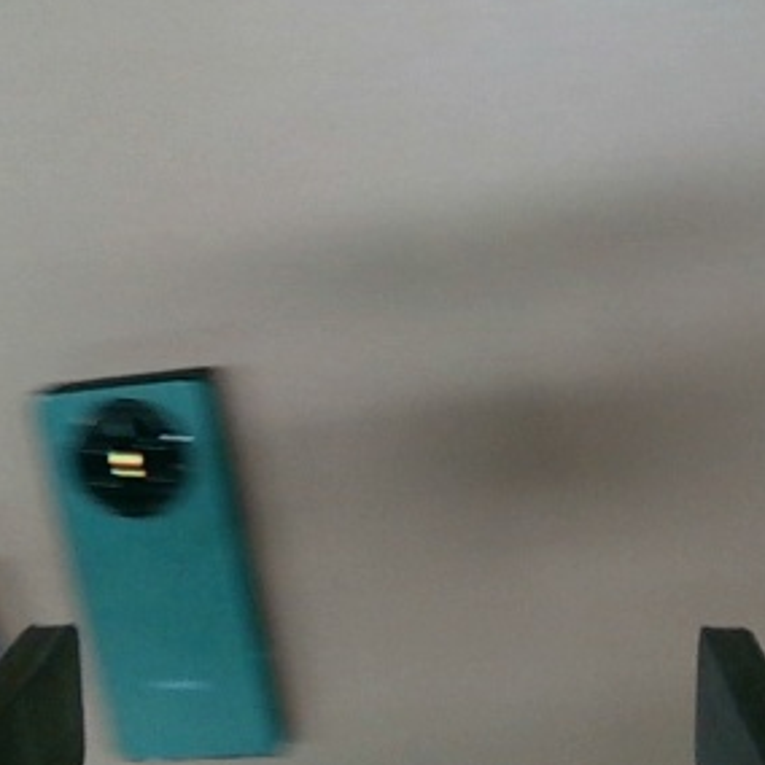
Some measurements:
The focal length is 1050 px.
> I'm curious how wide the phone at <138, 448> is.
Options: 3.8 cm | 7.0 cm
7.0 cm
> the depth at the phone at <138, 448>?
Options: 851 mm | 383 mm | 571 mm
383 mm
